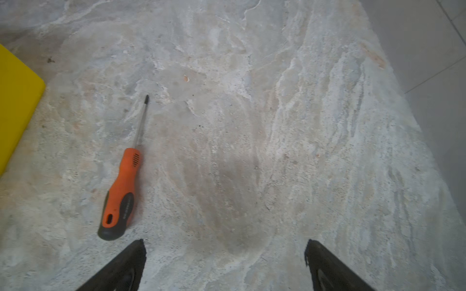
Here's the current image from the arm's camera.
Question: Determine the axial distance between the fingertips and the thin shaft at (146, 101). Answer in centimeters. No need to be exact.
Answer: Still 15 centimeters.

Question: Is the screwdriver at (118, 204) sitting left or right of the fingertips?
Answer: Left!

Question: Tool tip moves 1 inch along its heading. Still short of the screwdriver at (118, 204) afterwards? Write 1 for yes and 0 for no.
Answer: 1

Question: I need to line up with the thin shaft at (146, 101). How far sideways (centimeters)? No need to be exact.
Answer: Best guess: 10 centimeters left.

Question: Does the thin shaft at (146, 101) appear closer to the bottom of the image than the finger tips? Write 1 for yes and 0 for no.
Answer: 0.

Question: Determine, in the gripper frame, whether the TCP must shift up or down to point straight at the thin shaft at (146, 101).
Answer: Move the gripper up.

